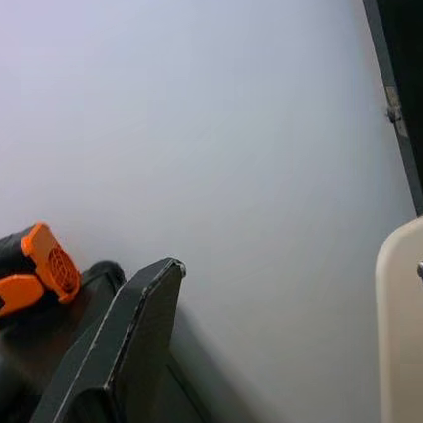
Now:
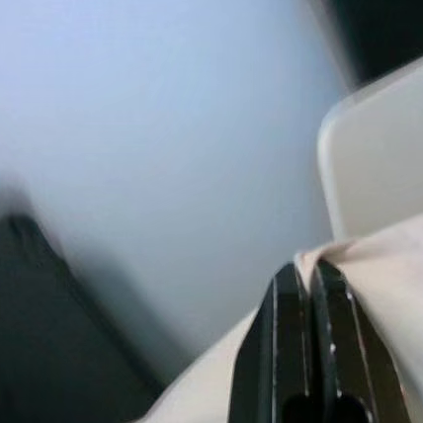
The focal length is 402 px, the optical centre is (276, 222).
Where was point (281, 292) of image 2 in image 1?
on the gripper
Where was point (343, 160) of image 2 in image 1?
[393, 282]
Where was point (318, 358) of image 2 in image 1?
on the gripper
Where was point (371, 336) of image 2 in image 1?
on the gripper
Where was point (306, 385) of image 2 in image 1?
on the gripper
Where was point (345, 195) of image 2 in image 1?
[392, 309]
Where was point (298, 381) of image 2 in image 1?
on the gripper
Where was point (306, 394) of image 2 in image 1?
on the gripper
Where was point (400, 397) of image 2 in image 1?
on the gripper
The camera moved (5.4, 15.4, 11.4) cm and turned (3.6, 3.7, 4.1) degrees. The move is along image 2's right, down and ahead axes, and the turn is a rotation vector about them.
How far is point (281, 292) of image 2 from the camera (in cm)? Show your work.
Same point in image 1: it moves with the camera, so can't triangulate
Estimated depth ≈ 8.6 cm
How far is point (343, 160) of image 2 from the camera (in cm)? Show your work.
Same point in image 1: (393, 282)
Lens distortion: small
With the camera's turn undone = (393, 282) rotated by (-3.6, -3.7, -4.1) degrees = (371, 299)
Disparity in y = 299 - 160 = 139 px
Pixels from centre = 299 - 222 = 77 px
Depth = (focal length · move down - pixels from centre · move ahead) / disparity = (402 · 15.4 - 77 · 11.4) / 139 = (6190.8 - 877.8) / 139 = 5313 / 139 = 38.2 cm
